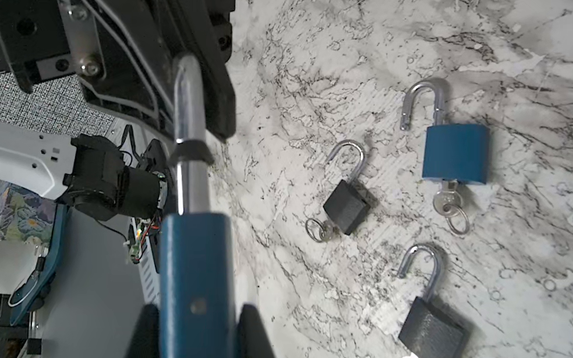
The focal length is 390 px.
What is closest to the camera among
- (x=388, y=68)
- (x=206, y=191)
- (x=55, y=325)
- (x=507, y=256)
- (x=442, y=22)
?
(x=206, y=191)

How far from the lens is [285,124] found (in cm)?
41.4

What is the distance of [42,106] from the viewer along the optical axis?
702 mm

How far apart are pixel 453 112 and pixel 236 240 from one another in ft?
0.787

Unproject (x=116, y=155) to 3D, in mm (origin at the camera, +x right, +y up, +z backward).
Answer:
(-222, 27, -480)

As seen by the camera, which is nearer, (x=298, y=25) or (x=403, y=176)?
(x=403, y=176)

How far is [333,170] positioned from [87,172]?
0.949ft

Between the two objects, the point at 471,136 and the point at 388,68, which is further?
the point at 388,68

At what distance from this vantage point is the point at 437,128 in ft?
0.952

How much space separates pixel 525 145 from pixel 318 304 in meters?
0.182

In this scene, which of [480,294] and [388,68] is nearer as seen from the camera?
[480,294]

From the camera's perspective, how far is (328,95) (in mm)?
383

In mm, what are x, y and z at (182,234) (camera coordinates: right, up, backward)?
(-20, -10, -75)

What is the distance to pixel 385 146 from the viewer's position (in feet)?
1.087

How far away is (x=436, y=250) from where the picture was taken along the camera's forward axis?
0.960ft

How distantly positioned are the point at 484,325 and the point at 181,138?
239 millimetres

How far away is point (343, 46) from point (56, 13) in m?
0.297

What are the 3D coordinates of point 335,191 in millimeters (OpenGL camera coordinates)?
(37, -7, -341)

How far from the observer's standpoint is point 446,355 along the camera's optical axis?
26.9 centimetres

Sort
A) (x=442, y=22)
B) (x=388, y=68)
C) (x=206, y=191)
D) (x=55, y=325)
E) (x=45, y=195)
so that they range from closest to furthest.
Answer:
(x=206, y=191)
(x=442, y=22)
(x=388, y=68)
(x=45, y=195)
(x=55, y=325)

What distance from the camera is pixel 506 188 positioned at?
10.71 inches

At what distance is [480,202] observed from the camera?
28.0cm

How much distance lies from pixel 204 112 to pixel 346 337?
26.8cm
